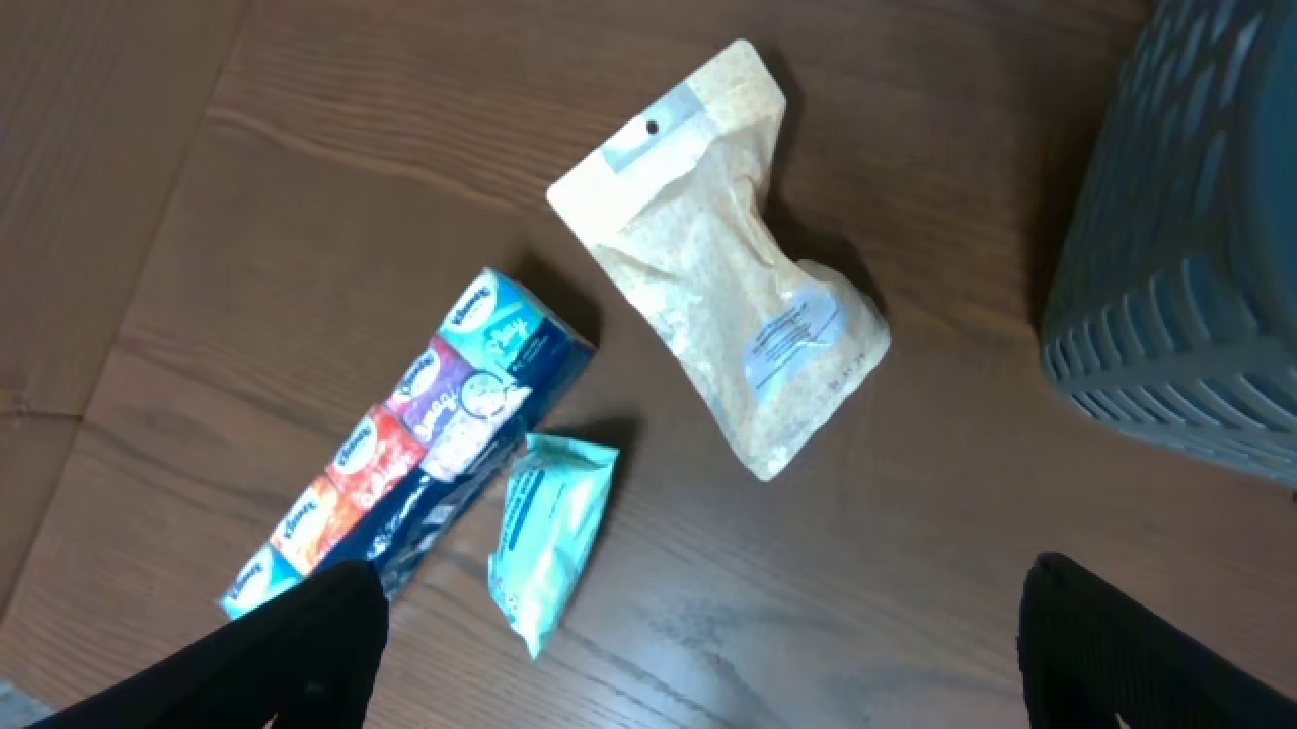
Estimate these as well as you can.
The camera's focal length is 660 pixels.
> If the gripper drifted off the beige pouch at [773, 331] and ended up over the teal packet at [560, 474], which way did it drift, right or left?
Left
> If the robot shifts sideways to the camera's left, does it go away from or toward the colourful tissue pack at [430, 444]?
Toward
> When the colourful tissue pack at [430, 444] is dragged toward the photo's centre, which side of it leads, left or right?
Right
> Knock the teal packet at [560, 474] into the beige pouch at [773, 331]: which way does the beige pouch at [773, 331] go on camera, left or right?
Right
